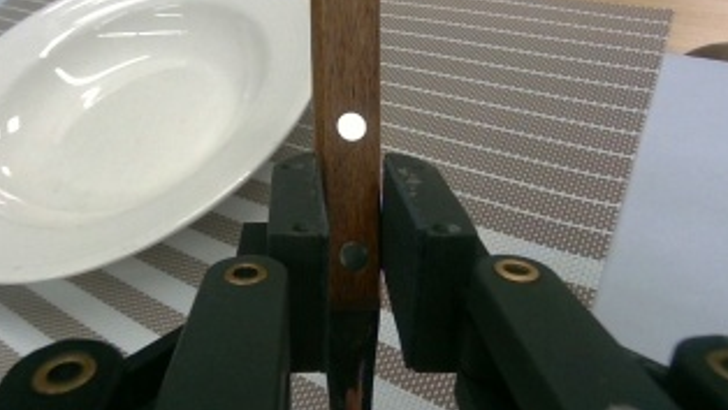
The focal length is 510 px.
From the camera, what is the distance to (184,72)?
0.888ft

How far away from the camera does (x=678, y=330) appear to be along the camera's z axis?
0.17 m

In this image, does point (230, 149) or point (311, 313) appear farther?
point (230, 149)

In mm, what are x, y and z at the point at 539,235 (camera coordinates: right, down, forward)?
(64, 11, 192)

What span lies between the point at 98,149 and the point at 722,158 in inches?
10.89

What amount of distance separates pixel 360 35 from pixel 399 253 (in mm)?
43

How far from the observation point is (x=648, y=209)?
0.19m

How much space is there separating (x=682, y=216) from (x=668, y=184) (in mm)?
14

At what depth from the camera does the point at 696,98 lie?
0.22 metres

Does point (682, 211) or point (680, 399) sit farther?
point (682, 211)

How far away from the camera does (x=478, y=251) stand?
0.267 feet

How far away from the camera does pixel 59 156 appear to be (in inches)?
9.91

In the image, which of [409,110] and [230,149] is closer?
[230,149]

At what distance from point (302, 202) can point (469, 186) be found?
13.7cm

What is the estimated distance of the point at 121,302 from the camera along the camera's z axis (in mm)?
198

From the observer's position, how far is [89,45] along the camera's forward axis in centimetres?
28.1

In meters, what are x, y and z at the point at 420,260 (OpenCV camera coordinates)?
(0.009, 0.009, 0.080)

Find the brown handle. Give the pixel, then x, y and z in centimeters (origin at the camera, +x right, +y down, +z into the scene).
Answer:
(344, 105), at (-0.4, -1.9, 9.7)
